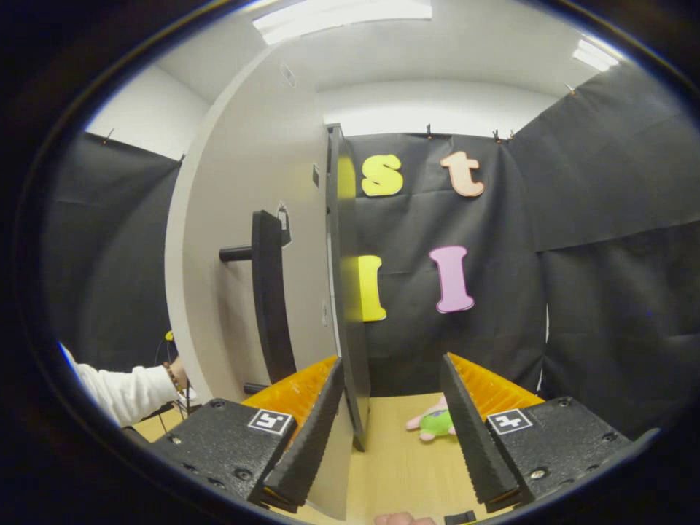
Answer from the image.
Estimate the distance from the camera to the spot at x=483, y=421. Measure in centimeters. 6.0 cm
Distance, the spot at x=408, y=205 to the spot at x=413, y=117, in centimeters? 63.3 cm
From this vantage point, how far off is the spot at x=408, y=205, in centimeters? 94.7 cm
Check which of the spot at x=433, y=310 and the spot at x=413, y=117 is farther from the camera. the spot at x=413, y=117
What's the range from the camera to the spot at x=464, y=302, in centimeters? 82.3 cm
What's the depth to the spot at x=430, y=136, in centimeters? 97.2 cm
